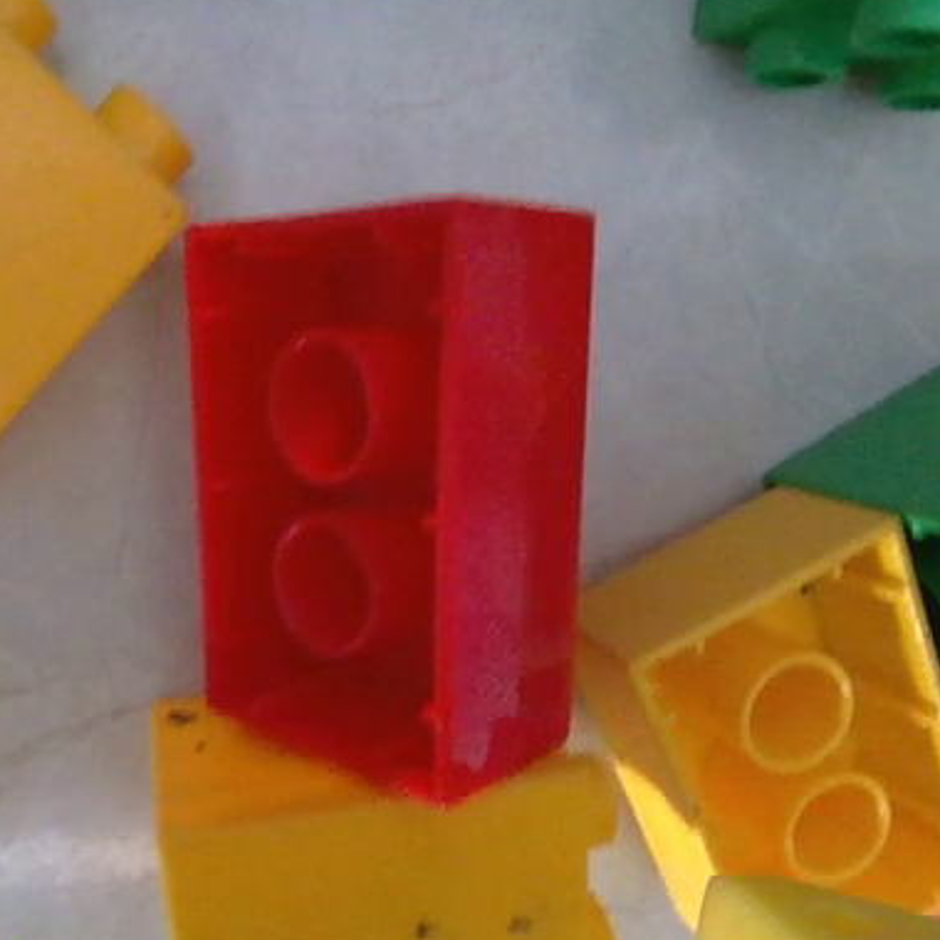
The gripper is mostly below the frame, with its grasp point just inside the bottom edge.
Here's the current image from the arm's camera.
Distance from the fingertips to the red two-stud brick at (387, 486): 0.043 m.
